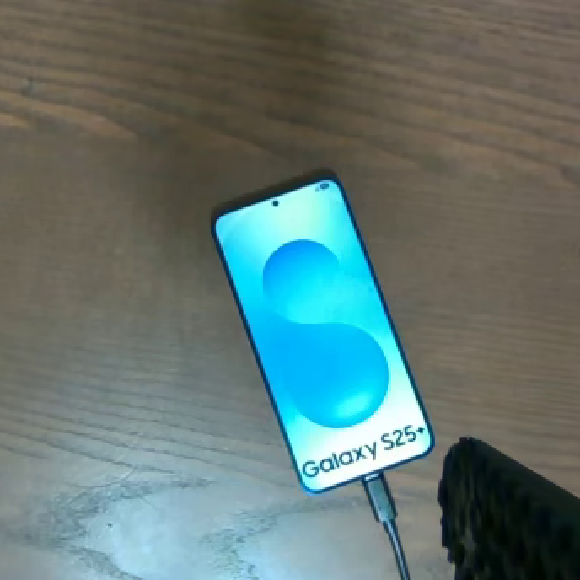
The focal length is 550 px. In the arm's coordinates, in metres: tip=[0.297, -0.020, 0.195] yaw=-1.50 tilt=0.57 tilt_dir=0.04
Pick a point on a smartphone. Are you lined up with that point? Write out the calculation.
Smartphone: pixel (338, 378)
Going straight down, the gripper lands at: (204, 381)
Error right in the picture ≈ 0.070 m
Error up in the picture ≈ 0.002 m
Picture right, in the arm's axes = (cos(yaw), sin(yaw)) = (cos(-1.50), sin(-1.50)) = (0.071, -0.997)
Picture up, in the arm's axes = (-sin(yaw), cos(yaw)) = (0.997, 0.071)
Move = error right · picture right + error up · picture up = 0.070 · (0.071, -0.997) + 0.002 · (0.997, 0.071) = (0.007, -0.070) m
Target = tip + move = (0.297, -0.020) + (0.007, -0.070) = (0.304, -0.090) m
Length of the move = √(0.007² + (-0.070)²) = 0.070 m
Lined up (within 0.02 m)? 0.070 ≥ 0.02, so no
